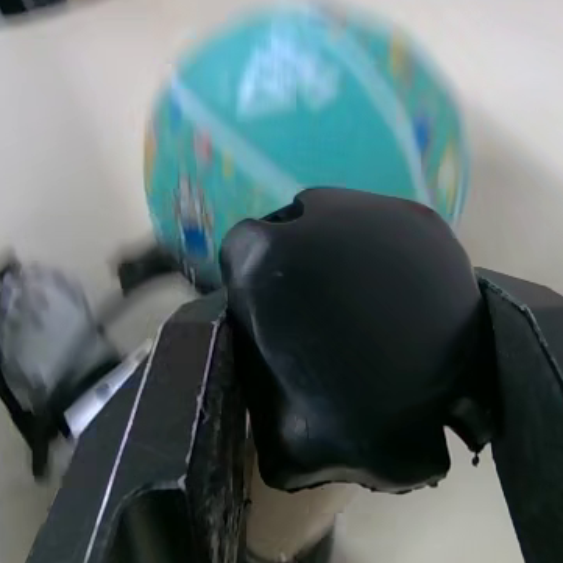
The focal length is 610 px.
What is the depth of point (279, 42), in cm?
27.6
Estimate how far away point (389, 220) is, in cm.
8.8
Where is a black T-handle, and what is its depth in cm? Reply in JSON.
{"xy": [348, 336], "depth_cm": 7.6}
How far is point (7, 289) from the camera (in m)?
0.30
